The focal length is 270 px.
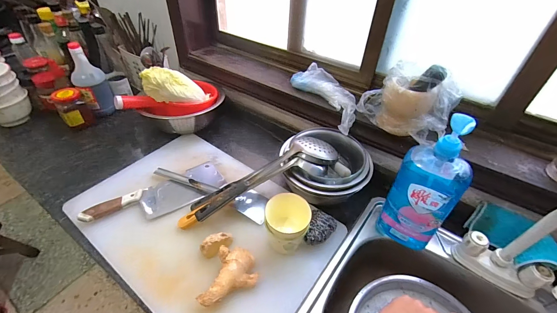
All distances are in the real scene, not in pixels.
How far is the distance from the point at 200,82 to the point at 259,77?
189 millimetres

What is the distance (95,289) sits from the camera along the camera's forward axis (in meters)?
1.215

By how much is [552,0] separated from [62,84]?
3.867 ft

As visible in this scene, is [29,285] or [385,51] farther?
[29,285]

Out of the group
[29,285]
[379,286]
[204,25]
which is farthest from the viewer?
[29,285]

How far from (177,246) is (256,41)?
663mm

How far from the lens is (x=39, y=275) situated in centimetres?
126.1

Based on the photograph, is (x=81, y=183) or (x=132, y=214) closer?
(x=132, y=214)

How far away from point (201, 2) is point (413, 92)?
2.525 ft

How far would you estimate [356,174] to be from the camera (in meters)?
0.624

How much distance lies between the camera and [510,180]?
0.551 m

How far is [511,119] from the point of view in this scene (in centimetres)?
59.4

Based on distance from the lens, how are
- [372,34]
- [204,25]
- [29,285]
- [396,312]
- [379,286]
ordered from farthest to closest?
1. [29,285]
2. [204,25]
3. [372,34]
4. [379,286]
5. [396,312]

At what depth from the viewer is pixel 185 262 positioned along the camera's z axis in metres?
0.526

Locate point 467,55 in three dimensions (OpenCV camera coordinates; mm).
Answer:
(444, -239, 644)

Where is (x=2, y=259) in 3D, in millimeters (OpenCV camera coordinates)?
(-1279, 475, 1266)

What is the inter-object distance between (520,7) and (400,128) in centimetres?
31.3

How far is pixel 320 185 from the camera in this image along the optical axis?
0.608 meters

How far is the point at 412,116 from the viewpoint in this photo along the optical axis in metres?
0.585

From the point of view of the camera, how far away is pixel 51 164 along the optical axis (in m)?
0.744

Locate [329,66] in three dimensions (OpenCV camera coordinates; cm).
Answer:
(14.5, -25.7, 77.9)

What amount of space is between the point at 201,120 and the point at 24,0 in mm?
1480

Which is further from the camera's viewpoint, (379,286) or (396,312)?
(379,286)
